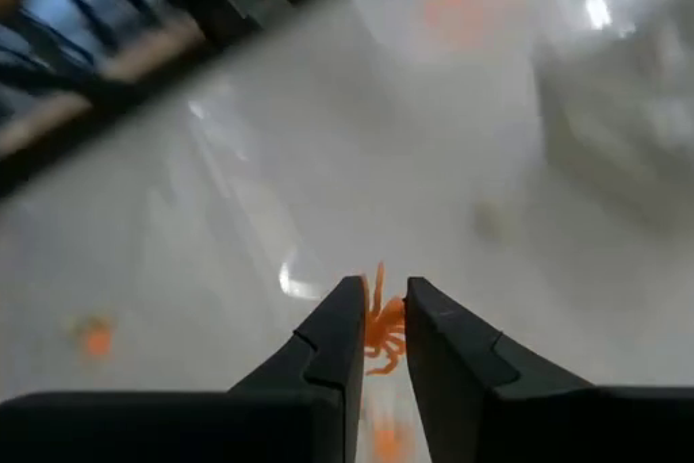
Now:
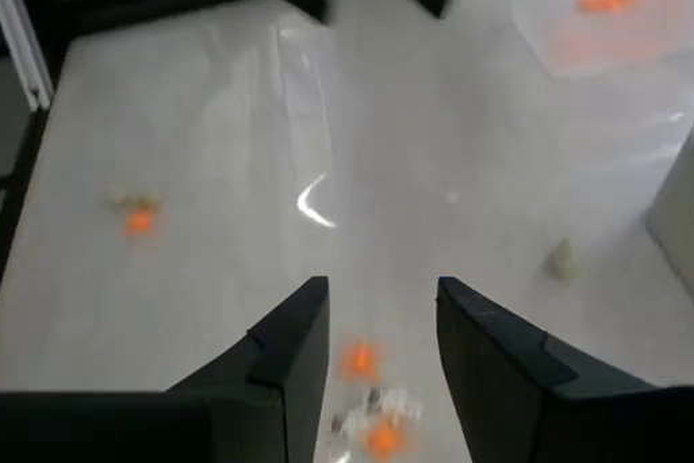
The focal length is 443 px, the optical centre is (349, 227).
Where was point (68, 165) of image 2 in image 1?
[17, 319]
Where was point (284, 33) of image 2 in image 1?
[182, 125]
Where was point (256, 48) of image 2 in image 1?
[160, 147]
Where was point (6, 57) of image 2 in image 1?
out of view
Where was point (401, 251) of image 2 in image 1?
[343, 266]
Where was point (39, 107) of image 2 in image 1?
out of view
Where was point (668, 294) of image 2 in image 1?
[585, 203]
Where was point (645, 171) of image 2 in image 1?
[526, 111]
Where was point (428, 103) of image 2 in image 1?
[324, 132]
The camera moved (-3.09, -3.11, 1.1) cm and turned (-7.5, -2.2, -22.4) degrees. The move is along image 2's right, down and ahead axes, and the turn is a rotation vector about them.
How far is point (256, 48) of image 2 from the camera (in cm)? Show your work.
Match in image 1: (160, 147)
Lens distortion: small
With the camera's turn undone = (160, 147) rotated by (7.5, 2.2, 22.4) degrees = (229, 23)
Shift in x = 229 - 256 = -27 px
Pixels from centre = 229 - 349 = -120 px
Depth = (focal length × move right - pixels from centre × move ahead) / shift = (443 × (-3.09) - (-120) × 1.1) / (-27) = (-1368.87 - (-132)) / (-27) = -1236.87 / (-27) = 45.8 cm
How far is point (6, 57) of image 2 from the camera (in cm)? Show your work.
Match in image 1: out of view, so can't triangulate
Estimated depth ≈ 51.2 cm
